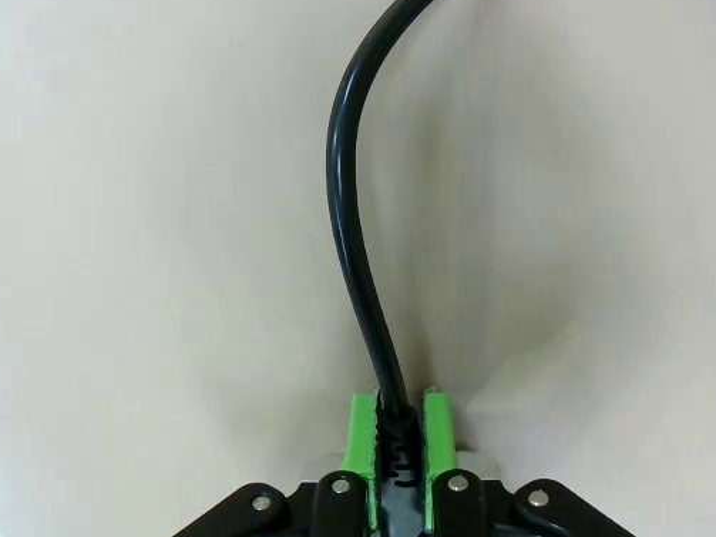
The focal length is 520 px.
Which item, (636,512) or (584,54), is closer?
(584,54)

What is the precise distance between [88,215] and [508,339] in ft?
0.47

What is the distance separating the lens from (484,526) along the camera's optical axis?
86 millimetres

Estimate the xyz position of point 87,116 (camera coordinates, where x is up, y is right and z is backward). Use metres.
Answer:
(0.050, -0.089, -0.148)

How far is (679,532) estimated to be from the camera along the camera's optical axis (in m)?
0.17

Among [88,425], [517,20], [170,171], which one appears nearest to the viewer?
[517,20]

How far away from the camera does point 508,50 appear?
132 millimetres

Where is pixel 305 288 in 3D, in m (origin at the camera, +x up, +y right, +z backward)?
(-0.006, -0.016, -0.157)

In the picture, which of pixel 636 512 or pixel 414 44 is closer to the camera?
pixel 414 44

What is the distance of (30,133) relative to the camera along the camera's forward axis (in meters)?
0.15

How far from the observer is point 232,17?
0.14 metres

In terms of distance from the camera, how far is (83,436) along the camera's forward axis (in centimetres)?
18.3

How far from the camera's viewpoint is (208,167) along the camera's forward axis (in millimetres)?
150

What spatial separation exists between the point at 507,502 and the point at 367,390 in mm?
70

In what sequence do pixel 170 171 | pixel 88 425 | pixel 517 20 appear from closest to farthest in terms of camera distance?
pixel 517 20 → pixel 170 171 → pixel 88 425

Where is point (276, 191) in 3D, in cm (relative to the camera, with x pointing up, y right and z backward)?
(2.3, -2.4, -15.0)

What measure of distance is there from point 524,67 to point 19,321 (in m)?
0.20

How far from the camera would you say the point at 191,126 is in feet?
0.48

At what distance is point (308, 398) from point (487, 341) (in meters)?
0.06

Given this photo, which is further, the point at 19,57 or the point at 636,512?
the point at 636,512

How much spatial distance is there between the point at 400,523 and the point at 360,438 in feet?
0.10

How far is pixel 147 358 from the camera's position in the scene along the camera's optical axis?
0.17 metres

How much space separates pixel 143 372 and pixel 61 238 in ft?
0.18
